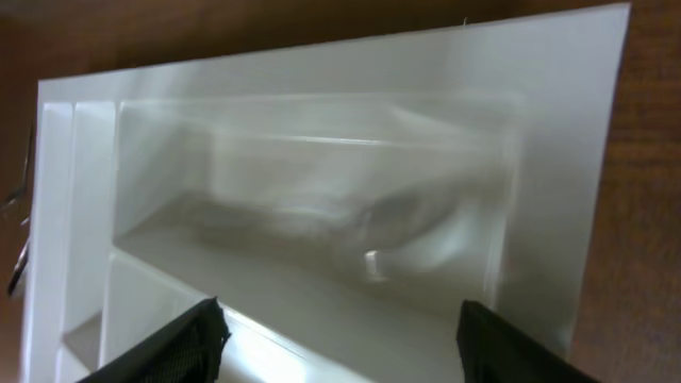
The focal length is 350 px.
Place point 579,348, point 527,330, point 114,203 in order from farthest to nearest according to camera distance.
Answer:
point 114,203 > point 579,348 > point 527,330

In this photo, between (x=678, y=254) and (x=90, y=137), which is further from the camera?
(x=90, y=137)

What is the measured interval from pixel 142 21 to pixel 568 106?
35.9cm

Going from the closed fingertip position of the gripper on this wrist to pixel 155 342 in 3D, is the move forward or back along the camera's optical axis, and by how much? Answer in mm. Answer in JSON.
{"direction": "back", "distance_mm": 27}

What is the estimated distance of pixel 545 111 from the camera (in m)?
0.09

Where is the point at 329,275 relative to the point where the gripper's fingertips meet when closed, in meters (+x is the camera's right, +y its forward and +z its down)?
(-0.004, 0.085, 0.009)

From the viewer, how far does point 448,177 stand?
0.14m

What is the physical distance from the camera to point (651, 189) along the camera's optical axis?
113mm

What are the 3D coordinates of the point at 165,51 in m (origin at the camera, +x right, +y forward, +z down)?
(-0.147, 0.292, -0.118)

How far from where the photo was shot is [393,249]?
15.9 cm

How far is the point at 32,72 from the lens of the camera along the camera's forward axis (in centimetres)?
51.0

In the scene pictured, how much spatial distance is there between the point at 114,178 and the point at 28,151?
0.42 meters

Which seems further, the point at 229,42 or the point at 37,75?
the point at 37,75

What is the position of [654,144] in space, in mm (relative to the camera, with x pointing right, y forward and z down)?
(105, 113, -15)

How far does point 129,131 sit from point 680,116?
0.28 m

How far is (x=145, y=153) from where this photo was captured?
23.8 centimetres

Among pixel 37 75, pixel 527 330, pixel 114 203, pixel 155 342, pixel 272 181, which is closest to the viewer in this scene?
pixel 155 342

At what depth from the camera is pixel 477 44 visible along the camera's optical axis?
9.6 centimetres

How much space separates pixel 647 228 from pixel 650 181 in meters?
0.02

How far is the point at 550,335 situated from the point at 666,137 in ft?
0.26

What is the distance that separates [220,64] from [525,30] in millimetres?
128

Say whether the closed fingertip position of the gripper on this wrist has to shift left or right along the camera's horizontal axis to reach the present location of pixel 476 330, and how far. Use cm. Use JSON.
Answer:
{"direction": "right", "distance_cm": 3.3}

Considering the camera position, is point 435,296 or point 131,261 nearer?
point 435,296

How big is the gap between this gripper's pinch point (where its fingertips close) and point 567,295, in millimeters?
60

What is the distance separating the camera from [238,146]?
0.750 ft

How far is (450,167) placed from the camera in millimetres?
144

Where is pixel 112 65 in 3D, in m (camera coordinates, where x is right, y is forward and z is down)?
(-0.233, 0.353, -0.129)
